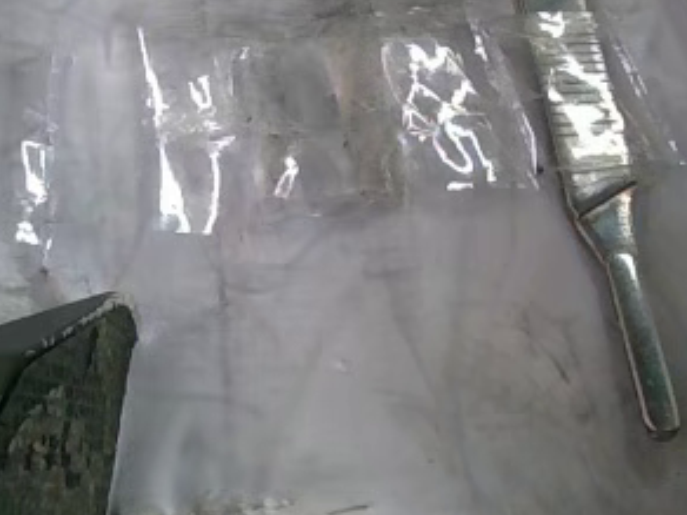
**What depth does the camera see the point at <278, 205> at?
a) 11.5 cm
b) 16.4 cm
c) 5.7 cm
d) 8.1 cm**
a

**Which sits in front relative to the camera, the point at <231, 405> or the point at <657, 121>?
a) the point at <231, 405>
b) the point at <657, 121>**
a

**distance camera the point at <283, 485>
a) 26.2 cm
b) 9.5 cm
c) 43.5 cm
d) 15.7 cm**
b

**If I'm looking through this camera, how far away is the point at <217, 382>?
a) 6.1 cm
b) 2.2 cm
c) 3.6 cm
d) 10.2 cm**
d

**How far back from the lens is the point at <31, 370>?
a) 12.6 cm
b) 7.4 cm
c) 4.3 cm**
b

